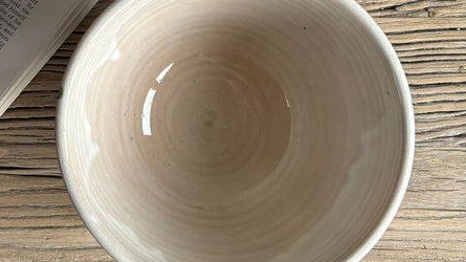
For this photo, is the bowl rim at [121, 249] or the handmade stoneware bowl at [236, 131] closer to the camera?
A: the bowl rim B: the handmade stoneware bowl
A
